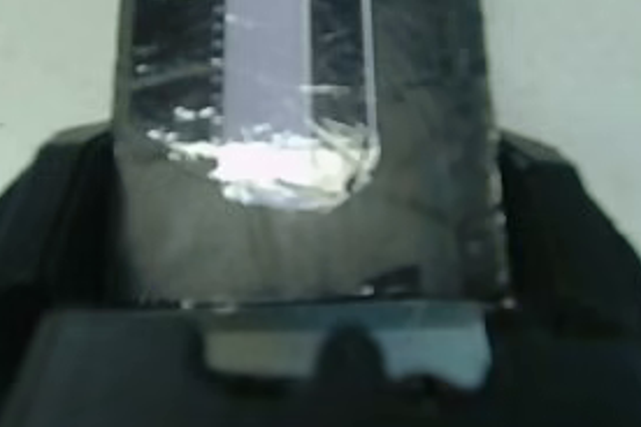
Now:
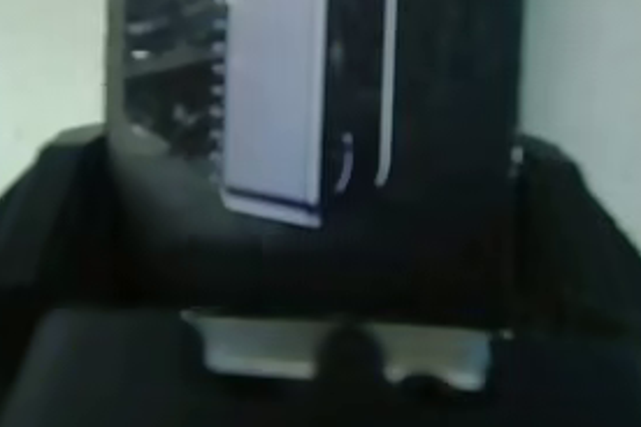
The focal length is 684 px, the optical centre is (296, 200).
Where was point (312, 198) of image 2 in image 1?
moved
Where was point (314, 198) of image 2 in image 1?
moved
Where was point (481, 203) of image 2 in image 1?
moved
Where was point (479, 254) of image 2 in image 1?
moved
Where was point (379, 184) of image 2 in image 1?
moved
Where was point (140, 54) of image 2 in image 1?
moved
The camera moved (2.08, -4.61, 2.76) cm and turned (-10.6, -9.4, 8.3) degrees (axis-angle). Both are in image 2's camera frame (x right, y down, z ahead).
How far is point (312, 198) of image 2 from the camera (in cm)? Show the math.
Match in image 1: it moved, so can't triangulate
Depth ~ 9.6 cm
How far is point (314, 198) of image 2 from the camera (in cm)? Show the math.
Match in image 1: it moved, so can't triangulate
Depth ~ 9.6 cm
